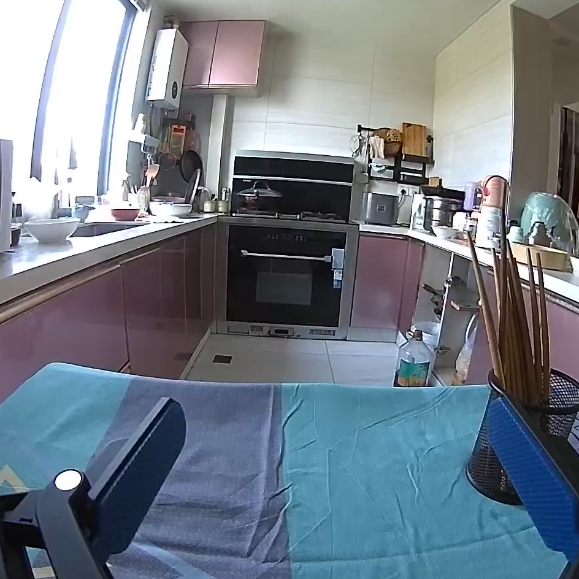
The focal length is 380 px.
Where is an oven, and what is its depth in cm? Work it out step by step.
Pixel: (286, 282)
Endpoints: (222, 273), (353, 282)
Size in the image = sqrt((353 - 222)^2 + (282 - 273)^2) = 131 px
Physical size ≈ 85.6 cm
Distance from the camera = focal length * physical size / size in the image = 380 * 85.6 / 131 = 248.3 cm
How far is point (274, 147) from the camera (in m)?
2.687
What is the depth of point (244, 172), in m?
2.608
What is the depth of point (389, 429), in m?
0.378
